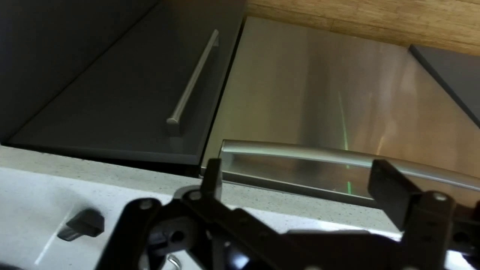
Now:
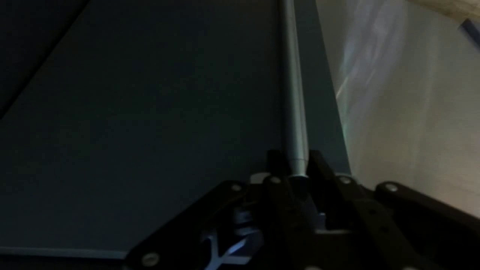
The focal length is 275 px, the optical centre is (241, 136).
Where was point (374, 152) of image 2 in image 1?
[280, 120]
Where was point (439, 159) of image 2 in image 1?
[335, 126]
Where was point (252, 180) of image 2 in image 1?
on the gripper
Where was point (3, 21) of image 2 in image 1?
[58, 53]
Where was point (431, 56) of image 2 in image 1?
[362, 68]
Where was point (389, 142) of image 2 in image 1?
[294, 116]
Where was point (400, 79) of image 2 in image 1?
[323, 82]
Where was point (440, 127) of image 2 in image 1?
[346, 109]
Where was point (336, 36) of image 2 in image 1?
[276, 60]
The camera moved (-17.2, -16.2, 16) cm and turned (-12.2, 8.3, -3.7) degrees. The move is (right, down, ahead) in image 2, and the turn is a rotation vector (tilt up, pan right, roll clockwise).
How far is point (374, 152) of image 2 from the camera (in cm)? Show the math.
Match in image 1: (280, 120)
Lens distortion: small
With the camera's turn undone = (280, 120) rotated by (12.2, -8.3, 3.7) degrees = (243, 61)
Disparity in x = 243 − 374 = -131 px
Pixels from centre = 243 − 241 = 2 px
Depth = (focal length × move right − pixels from centre × move ahead) ÷ disparity = (275 × (-17.2) − 2 × 16) ÷ (-131) = (-4730 − 32) ÷ (-131) = -4762 ÷ (-131) = 36.4 cm
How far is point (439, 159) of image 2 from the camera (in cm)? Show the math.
Match in image 1: (335, 126)
Lens distortion: small
With the camera's turn undone = (335, 126) rotated by (12.2, -8.3, 3.7) degrees = (297, 72)
Disparity in x = 297 − 439 = -142 px
Pixels from centre = 297 − 241 = 56 px
Depth = (focal length × move right − pixels from centre × move ahead) ÷ disparity = (275 × (-17.2) − 56 × 16) ÷ (-142) = (-4730 − 896) ÷ (-142) = -5626 ÷ (-142) = 39.6 cm
